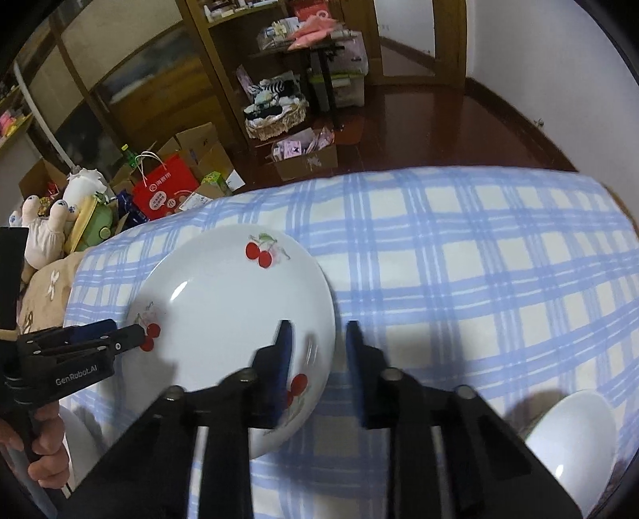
what is distance between the spot at (372,67) and the spot at (321,383)
Measure in cm. Number only.
178
Can you tell if the spot at (321,383) is closer to the camera than the spot at (447,170)? Answer yes or no.
yes
Depth comparison between the spot at (372,67) and the spot at (278,207): which is farther?
spot at (372,67)
How far back from the lens is the spot at (453,237) (cm)? Number only.
17
Along the viewing direction, how far away is the spot at (434,259) (cm)? Number only.
17
How far would I have to move to get from the spot at (447,170) to the spot at (434,259) in a straight line (cm)? Number only.
11
